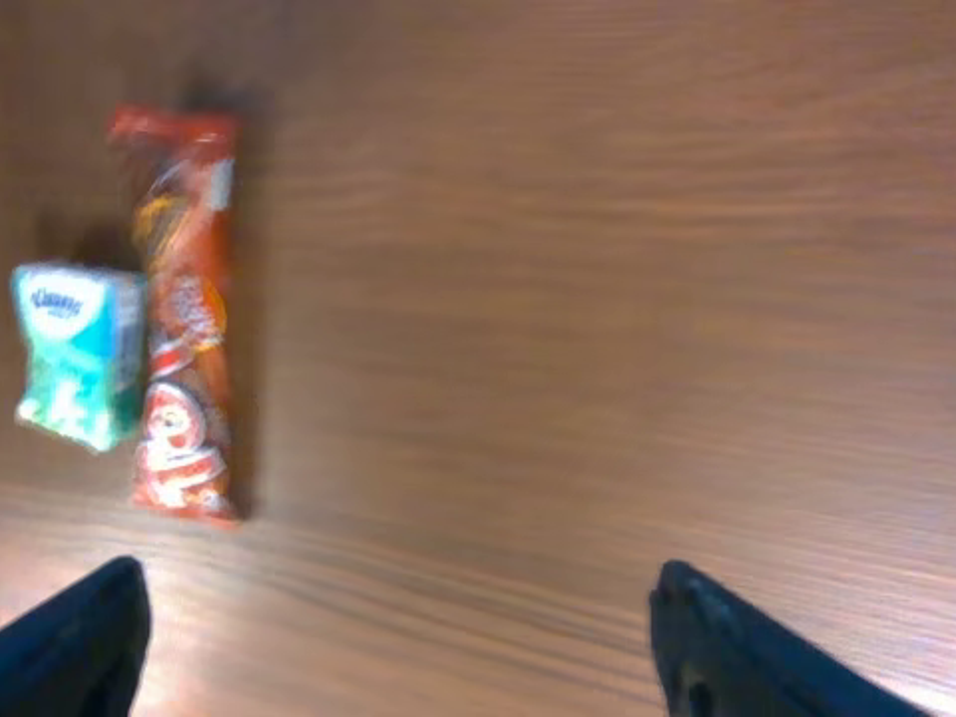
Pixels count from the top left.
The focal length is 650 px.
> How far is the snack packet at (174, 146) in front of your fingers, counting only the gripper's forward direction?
Around 7.2 in to go.
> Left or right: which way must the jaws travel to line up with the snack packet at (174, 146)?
Left, that's it.
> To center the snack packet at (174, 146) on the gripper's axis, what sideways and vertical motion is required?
You'd move 3.4 in left and 1.7 in up.
